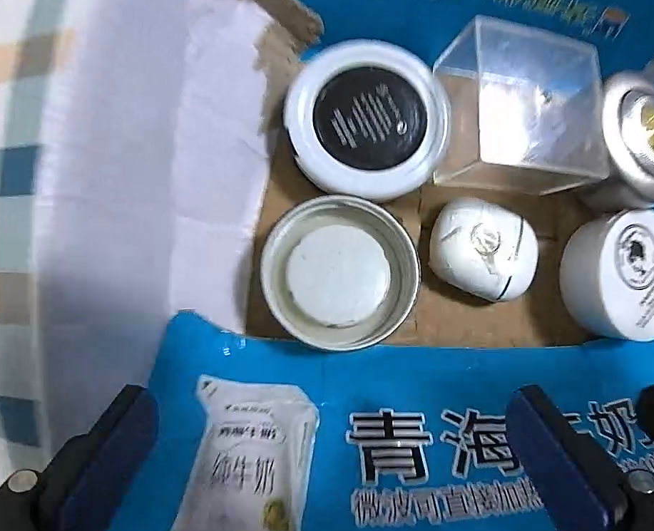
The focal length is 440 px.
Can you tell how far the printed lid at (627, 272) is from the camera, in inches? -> Estimated at 7 in.
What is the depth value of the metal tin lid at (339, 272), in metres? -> Maybe 0.18 m.
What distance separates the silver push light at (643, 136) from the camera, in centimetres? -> It's 16 cm away.
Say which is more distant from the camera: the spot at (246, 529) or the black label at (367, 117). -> The black label at (367, 117) lies farther out.
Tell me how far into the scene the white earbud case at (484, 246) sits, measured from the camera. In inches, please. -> 8 in.
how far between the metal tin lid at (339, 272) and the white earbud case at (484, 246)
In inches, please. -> Best guess: 3 in.
